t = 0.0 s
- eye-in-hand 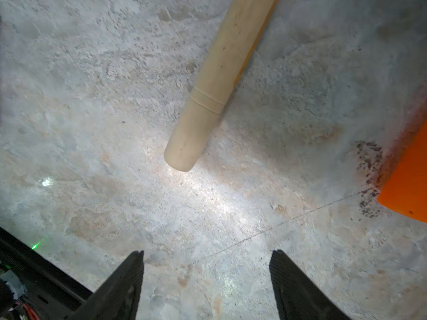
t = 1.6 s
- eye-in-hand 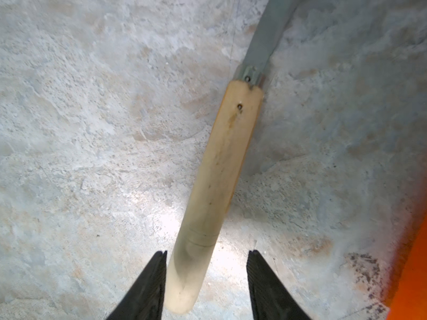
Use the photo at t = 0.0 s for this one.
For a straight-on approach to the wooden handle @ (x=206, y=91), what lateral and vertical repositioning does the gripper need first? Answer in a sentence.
In the plane perpendicular to the gripper's axis, the tool must move to align with the wooden handle @ (x=206, y=91) by 0.1 centimetres to the right and 7.4 centimetres up.

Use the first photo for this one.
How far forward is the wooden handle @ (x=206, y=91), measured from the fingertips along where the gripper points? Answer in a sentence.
The fingertips would draw level with the wooden handle @ (x=206, y=91) after a forward move of 4.6 centimetres.

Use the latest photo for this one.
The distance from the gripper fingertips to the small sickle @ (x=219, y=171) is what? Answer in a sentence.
The Euclidean distance from the gripper fingertips to the small sickle @ (x=219, y=171) is 4.5 centimetres.

